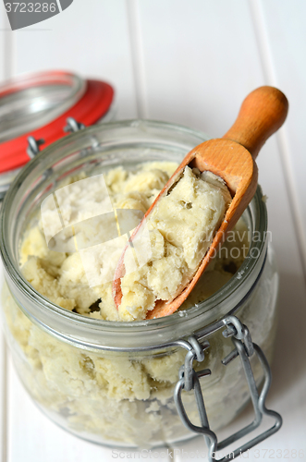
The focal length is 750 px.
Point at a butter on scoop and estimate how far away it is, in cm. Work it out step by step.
Location: (176, 242)
Endpoints: (129, 320), (213, 174)
Span in the image = sqrt((213 - 129)^2 + (320 - 174)^2) = 168 px
Physical span ≈ 6.2 cm
Depth = focal length * physical span / span in the image = 750 * 6.2 / 168 = 27.7 cm
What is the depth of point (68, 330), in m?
0.279
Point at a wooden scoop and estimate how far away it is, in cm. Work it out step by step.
Location: (226, 167)
Endpoints: (148, 317), (275, 90)
Span in the image = sqrt((275 - 148)^2 + (317 - 90)^2) = 260 px
Physical span ≈ 10.0 cm
Depth = focal length * physical span / span in the image = 750 * 10.0 / 260 = 28.8 cm
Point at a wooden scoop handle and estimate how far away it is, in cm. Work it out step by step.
Location: (259, 118)
Endpoints: (241, 144), (278, 90)
Span in the image = sqrt((278 - 241)^2 + (144 - 90)^2) = 65 px
Physical span ≈ 2.6 cm
Depth = focal length * physical span / span in the image = 750 * 2.6 / 65 = 30.0 cm
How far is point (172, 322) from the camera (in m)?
0.268
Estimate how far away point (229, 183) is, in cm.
28.4
